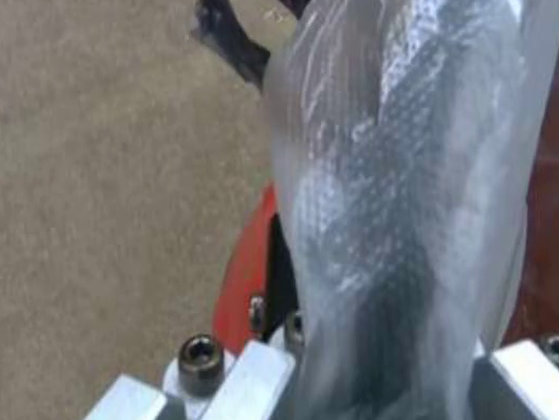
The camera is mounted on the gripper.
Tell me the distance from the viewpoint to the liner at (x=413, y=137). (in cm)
Estimated at 9.2cm.
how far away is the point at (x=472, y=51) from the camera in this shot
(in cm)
Estimated at 9.2cm.
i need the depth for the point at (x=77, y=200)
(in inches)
Close to 21.0in.
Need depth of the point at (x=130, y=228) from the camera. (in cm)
Estimated at 52.7cm.
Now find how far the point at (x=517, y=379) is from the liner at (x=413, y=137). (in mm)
About 35mm, straight-line.
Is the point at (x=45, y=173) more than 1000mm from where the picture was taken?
No
